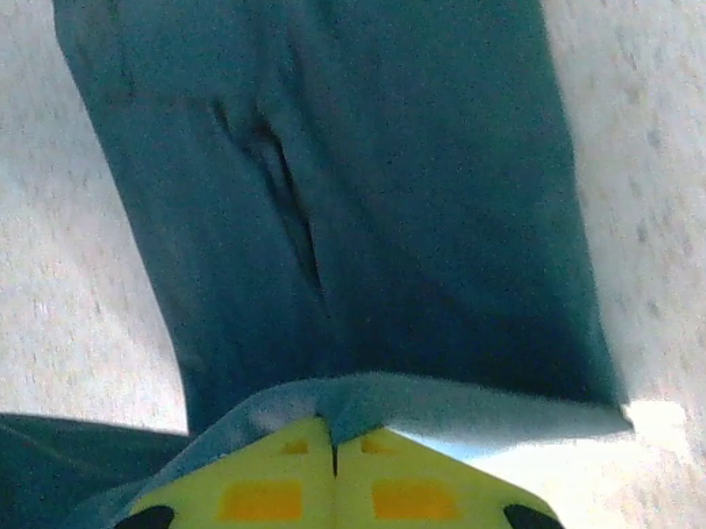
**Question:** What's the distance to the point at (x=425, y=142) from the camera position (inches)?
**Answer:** 8.9 inches

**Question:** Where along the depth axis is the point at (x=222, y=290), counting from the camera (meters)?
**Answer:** 0.294 meters

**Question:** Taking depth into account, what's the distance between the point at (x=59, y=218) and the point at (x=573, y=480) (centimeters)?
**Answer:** 32.7 centimeters

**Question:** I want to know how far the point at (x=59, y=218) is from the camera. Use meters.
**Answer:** 0.331 meters

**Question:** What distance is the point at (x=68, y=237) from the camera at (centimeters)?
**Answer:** 33.3 centimeters

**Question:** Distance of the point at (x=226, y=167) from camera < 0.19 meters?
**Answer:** nope

